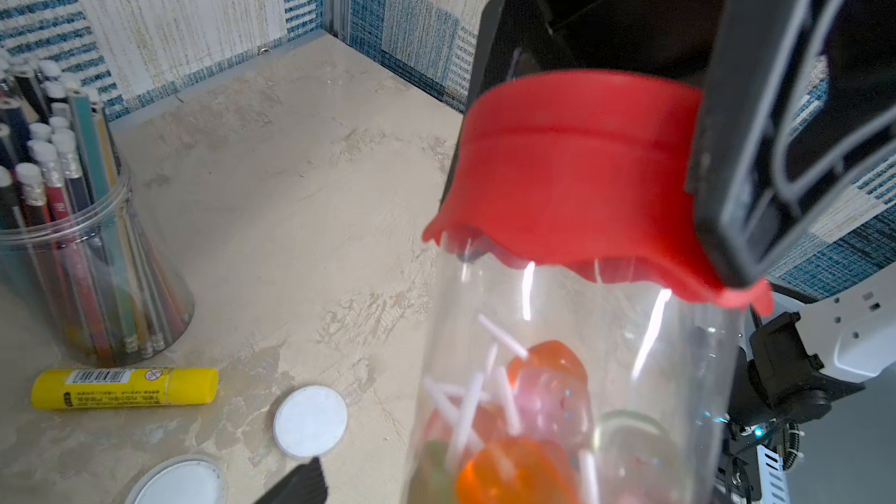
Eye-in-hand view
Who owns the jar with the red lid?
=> I can't tell from the photo who owns the jar.
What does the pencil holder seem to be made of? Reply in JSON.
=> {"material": "clear plastic"}
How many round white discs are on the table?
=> There are two round white discs on the table.
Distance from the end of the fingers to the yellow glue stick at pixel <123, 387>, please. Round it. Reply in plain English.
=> Around 12 inches to the yellow glue stick at pixel <123, 387>.
